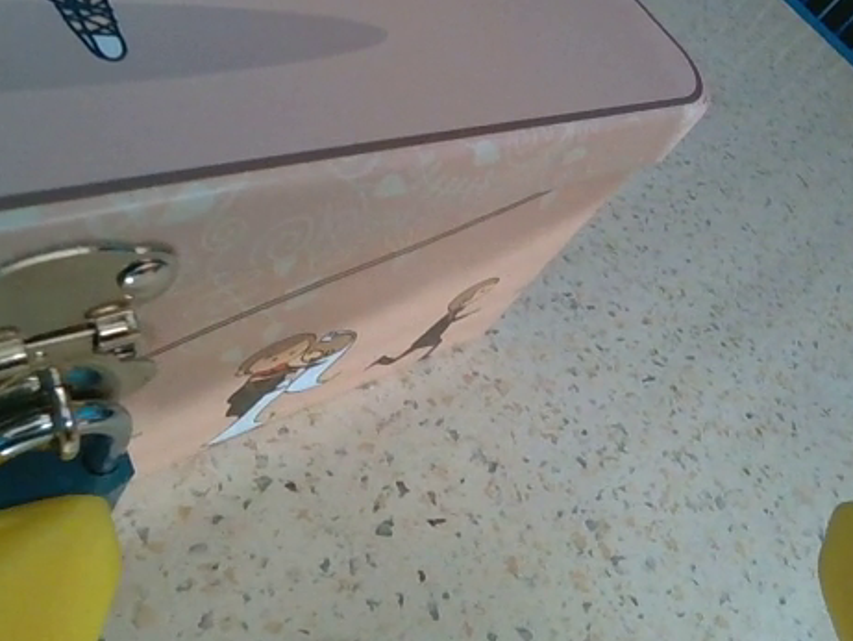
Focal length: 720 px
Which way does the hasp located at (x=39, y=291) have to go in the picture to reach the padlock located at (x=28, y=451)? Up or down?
down
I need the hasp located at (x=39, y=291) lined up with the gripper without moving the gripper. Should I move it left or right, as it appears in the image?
right
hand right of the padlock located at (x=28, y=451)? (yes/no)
yes
